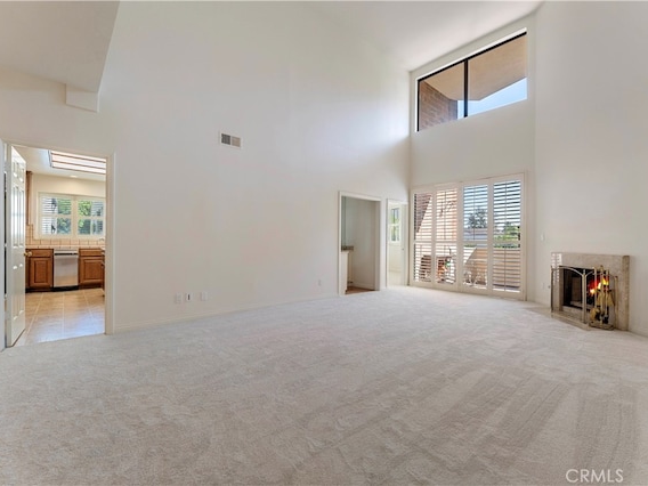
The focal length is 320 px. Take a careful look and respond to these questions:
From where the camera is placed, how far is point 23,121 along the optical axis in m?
3.44

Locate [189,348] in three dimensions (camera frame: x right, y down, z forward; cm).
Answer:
(-139, 110, 336)

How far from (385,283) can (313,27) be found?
553 cm

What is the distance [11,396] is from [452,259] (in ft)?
23.5

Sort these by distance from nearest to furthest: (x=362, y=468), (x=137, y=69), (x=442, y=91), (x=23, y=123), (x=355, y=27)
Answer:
(x=362, y=468), (x=23, y=123), (x=137, y=69), (x=355, y=27), (x=442, y=91)

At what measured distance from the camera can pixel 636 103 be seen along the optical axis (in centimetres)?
395

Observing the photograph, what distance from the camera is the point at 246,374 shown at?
2.71 metres

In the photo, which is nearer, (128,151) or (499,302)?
(128,151)

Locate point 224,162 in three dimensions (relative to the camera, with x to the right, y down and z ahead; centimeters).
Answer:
(-150, -121, 488)

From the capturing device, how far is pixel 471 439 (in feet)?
5.92

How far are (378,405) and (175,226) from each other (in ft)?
11.5

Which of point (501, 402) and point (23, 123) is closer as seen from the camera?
point (501, 402)

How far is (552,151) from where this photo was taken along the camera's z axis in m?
5.49

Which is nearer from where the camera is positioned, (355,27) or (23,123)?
(23,123)

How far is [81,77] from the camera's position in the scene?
136 inches

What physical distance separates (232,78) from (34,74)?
236cm

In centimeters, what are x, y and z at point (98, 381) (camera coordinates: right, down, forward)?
(-180, 111, 260)

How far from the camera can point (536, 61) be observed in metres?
6.00

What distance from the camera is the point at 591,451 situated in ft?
5.55

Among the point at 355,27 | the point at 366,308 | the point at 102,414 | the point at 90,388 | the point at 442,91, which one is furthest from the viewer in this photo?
the point at 442,91

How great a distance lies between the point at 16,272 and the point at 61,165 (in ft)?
14.3

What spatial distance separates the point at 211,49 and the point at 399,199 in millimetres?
5092

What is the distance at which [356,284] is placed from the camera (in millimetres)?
8303
